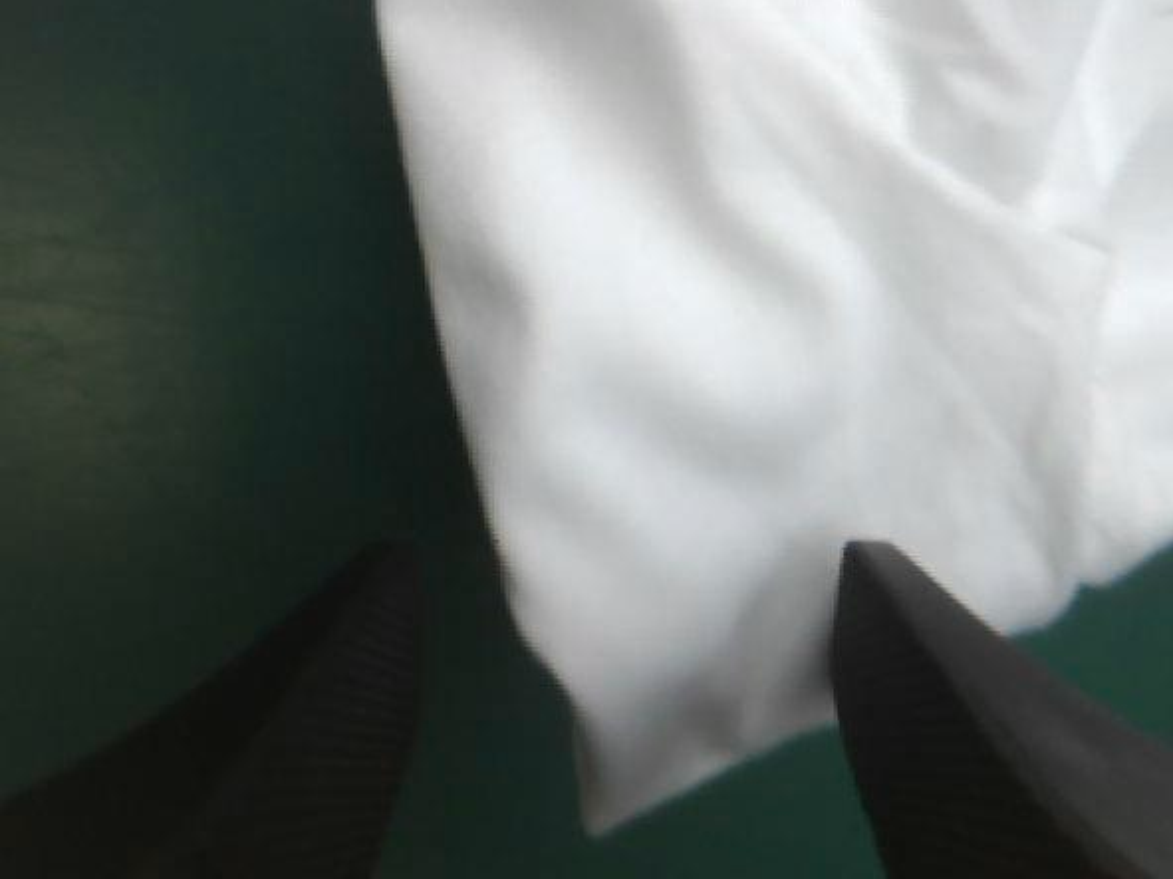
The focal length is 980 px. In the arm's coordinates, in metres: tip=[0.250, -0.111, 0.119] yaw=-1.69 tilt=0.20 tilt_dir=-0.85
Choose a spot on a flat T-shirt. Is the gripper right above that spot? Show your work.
Flat T-shirt: pixel (794, 264)
Spot straight below the gripper: (640, 611)
Error right in the picture ≈ 0.020 m
Error up in the picture ≈ 0.042 m
Picture right, in the arm's axes = (cos(yaw), sin(yaw)) = (cos(-1.69), sin(-1.69)) = (-0.119, -0.993)
Picture up, in the arm's axes = (-sin(yaw), cos(yaw)) = (0.993, -0.119)
Move = error right × picture right + error up × picture up = 0.020 × (-0.119, -0.993) + 0.042 × (0.993, -0.119) = (0.039, -0.025) m
New position = tip + move = (0.250, -0.111) + (0.039, -0.025) = (0.289, -0.136) m
Distance to move = √(0.039² + (-0.025)²) = 0.046 m
Lined up (within 0.02 m)? 0.046 ≥ 0.02, so no
